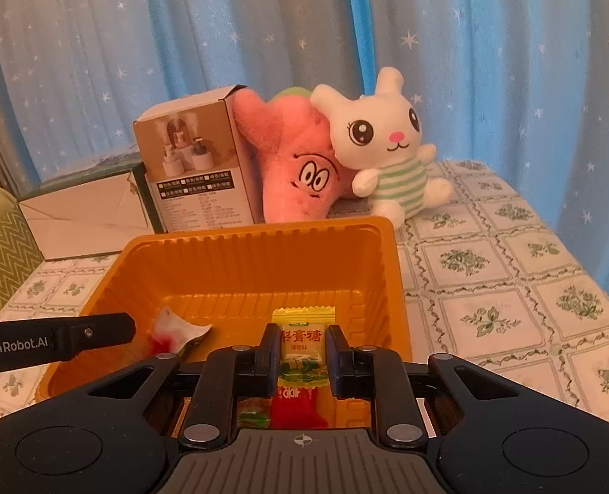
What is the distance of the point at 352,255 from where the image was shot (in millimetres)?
309

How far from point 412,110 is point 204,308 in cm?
32.6

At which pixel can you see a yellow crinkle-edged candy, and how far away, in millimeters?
[302, 338], 137 millimeters

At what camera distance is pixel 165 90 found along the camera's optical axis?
0.71 metres

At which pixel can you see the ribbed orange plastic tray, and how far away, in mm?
(256, 254), 324 mm

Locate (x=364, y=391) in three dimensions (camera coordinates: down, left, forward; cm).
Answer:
(4.2, -1.7, 9.2)

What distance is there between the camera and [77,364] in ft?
0.77

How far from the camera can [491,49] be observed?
476mm

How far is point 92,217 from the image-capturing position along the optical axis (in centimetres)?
44.6

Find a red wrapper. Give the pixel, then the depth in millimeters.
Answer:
(298, 406), 216 millimeters

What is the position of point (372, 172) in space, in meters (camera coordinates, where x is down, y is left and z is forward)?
(-0.085, -0.078, 0.385)

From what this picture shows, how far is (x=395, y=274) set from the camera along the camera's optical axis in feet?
0.80

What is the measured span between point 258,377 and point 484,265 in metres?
0.31

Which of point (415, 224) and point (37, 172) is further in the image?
point (37, 172)

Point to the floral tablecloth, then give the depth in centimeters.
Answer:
(511, 278), 30.4 centimeters

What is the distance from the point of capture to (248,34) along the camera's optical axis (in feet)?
1.90

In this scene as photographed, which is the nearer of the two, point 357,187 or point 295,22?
point 357,187

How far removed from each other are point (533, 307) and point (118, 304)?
39.5 cm

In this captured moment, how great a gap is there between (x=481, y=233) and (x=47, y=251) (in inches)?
26.38

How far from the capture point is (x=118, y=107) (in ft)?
2.41

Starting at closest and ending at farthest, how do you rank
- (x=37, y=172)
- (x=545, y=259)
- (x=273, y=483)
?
(x=273, y=483) → (x=545, y=259) → (x=37, y=172)
